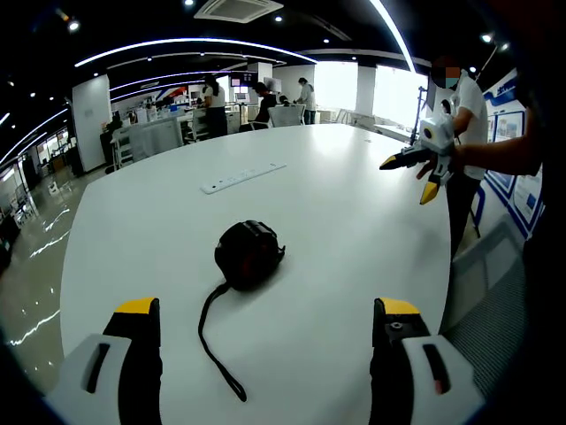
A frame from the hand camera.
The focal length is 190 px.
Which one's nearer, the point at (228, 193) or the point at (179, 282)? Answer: the point at (179, 282)
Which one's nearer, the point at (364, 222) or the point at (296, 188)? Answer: the point at (364, 222)
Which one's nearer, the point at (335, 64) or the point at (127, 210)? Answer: the point at (127, 210)
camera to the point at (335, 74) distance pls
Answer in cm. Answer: approx. 457.2 cm
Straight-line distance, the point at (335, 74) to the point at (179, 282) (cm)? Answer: approx. 670.1 cm
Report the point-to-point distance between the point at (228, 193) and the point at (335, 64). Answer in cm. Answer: approx. 659.6 cm
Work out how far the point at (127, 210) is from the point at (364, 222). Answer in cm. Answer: approx. 60.3 cm
